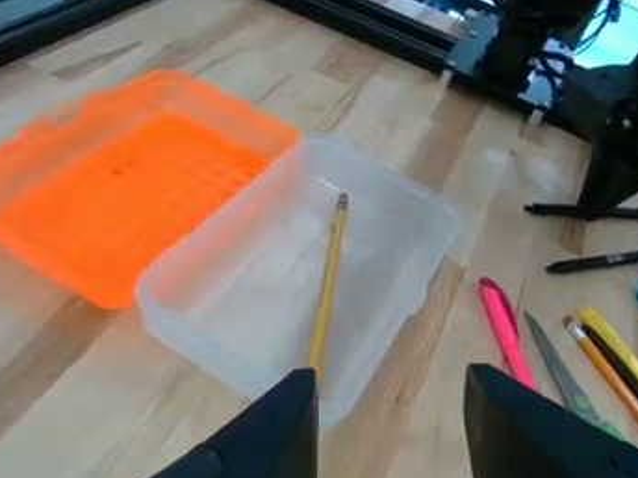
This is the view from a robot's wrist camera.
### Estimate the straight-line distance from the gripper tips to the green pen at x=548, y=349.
332 millimetres

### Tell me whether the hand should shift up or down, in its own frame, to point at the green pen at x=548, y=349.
down

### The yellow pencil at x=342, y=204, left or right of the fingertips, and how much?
left by 13 millimetres

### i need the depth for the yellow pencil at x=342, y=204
456 millimetres

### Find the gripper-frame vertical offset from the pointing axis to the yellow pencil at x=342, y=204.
down by 38 millimetres

